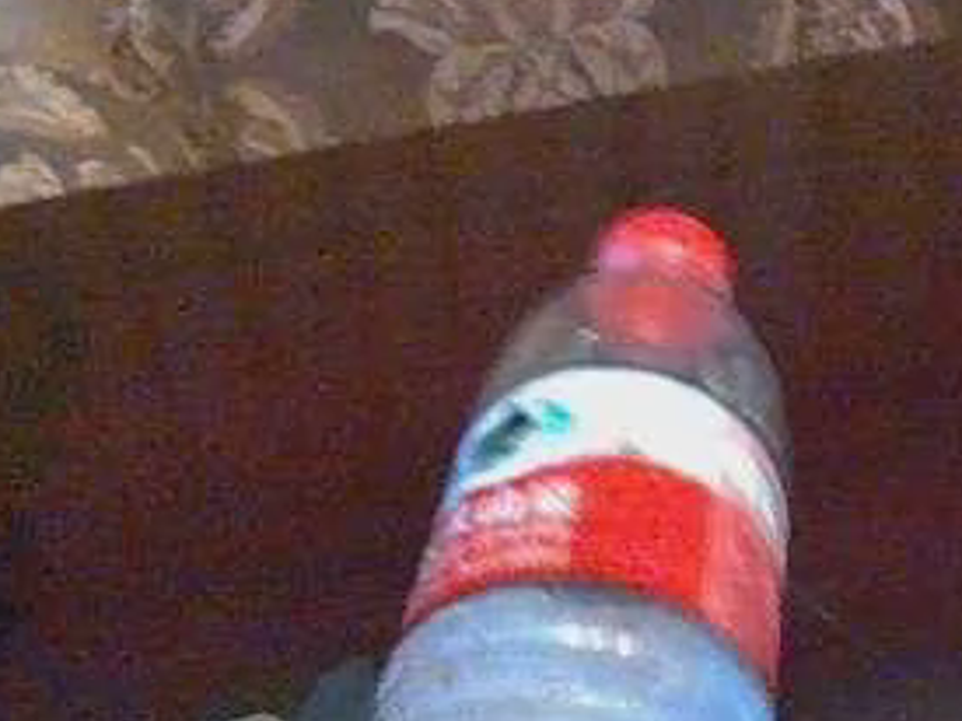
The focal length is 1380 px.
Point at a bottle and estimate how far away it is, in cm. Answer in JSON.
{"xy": [592, 649], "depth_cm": 20.3}
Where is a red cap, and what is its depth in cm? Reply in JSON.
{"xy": [652, 239], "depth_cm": 31.8}
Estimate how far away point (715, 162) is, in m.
0.446
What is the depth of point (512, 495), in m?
0.228
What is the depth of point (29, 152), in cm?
112.5
